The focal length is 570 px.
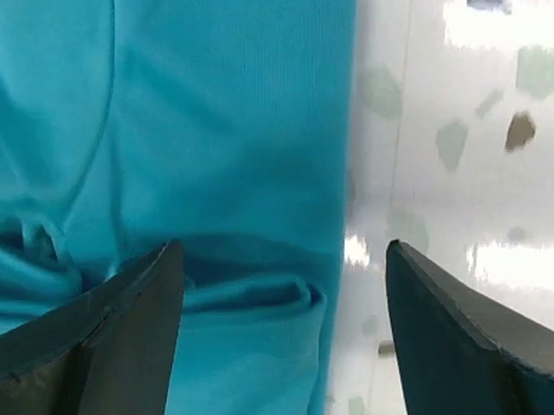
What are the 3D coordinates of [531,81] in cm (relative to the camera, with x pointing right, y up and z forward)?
(8.0, 4.0, 17.4)

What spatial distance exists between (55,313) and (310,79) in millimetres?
110

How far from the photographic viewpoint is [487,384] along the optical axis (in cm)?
7.6

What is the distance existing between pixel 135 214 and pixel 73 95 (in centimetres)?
4.5

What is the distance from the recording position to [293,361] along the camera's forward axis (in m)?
0.198

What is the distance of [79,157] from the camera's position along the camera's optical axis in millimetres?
190

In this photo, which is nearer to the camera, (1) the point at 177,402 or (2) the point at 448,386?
(2) the point at 448,386

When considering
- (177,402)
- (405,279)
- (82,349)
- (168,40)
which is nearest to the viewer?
(82,349)

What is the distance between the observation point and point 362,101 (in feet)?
0.613

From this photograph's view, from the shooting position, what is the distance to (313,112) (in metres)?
0.180

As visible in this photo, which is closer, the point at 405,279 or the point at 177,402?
the point at 405,279

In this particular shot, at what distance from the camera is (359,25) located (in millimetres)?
180

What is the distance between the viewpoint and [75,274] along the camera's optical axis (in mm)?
204

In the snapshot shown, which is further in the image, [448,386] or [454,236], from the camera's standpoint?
[454,236]

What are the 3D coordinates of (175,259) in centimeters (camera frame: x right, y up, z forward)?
(-2.5, -1.2, 13.9)

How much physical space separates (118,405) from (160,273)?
0.109 feet

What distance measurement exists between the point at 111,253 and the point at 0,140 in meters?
0.055

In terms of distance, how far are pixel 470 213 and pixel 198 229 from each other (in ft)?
0.304

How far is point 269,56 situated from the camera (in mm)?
176

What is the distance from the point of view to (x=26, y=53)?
188 millimetres

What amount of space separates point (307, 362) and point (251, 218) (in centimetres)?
5.4

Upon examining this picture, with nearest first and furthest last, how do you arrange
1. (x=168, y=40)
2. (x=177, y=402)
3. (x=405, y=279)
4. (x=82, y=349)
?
(x=82, y=349) < (x=405, y=279) < (x=168, y=40) < (x=177, y=402)

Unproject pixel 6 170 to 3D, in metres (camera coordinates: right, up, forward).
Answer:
(-0.093, 0.013, 0.195)
